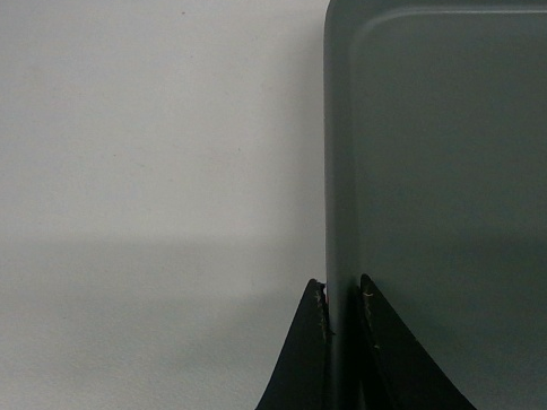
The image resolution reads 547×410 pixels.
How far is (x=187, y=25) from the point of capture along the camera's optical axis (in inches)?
6.76

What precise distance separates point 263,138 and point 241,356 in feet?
0.214

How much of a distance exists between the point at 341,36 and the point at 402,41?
0.021m

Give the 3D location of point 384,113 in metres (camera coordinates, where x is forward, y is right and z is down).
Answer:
(0.131, 0.032, -0.027)

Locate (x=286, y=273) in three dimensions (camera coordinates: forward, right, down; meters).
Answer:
(0.117, 0.003, 0.017)

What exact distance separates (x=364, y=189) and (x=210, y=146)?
0.166ft

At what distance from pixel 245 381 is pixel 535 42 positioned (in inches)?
5.24

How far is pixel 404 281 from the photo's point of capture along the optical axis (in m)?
0.106

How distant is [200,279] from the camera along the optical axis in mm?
120

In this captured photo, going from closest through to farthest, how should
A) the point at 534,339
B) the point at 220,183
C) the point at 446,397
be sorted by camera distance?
the point at 446,397 < the point at 534,339 < the point at 220,183

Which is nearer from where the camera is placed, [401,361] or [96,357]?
[401,361]

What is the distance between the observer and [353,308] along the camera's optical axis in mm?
88

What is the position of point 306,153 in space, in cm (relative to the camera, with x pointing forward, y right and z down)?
(13.7, 1.0, -1.6)

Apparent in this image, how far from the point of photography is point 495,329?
99 mm

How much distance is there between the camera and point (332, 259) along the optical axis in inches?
4.15

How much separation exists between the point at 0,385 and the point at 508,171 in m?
0.139

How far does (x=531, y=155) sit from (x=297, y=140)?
66 mm

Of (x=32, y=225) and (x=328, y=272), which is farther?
(x=32, y=225)

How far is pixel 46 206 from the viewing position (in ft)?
0.451

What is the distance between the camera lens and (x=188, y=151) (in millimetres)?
142

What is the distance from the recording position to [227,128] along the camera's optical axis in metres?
0.145

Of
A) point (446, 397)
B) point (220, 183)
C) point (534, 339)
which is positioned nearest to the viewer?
point (446, 397)

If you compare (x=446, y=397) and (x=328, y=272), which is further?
(x=328, y=272)
